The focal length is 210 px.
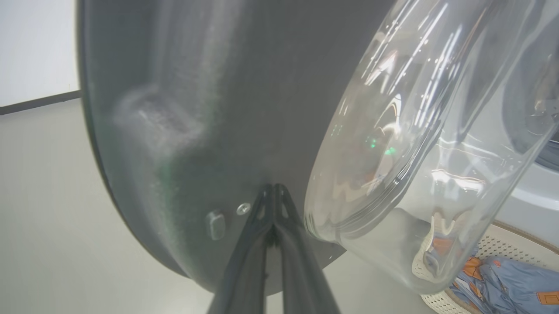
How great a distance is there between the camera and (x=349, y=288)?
0.487 meters

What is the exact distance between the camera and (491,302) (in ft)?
1.365

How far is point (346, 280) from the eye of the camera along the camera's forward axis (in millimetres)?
499

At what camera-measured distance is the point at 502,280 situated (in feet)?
1.424

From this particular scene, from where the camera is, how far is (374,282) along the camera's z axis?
1.611 ft

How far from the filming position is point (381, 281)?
1.615ft

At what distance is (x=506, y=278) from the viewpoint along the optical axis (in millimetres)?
432
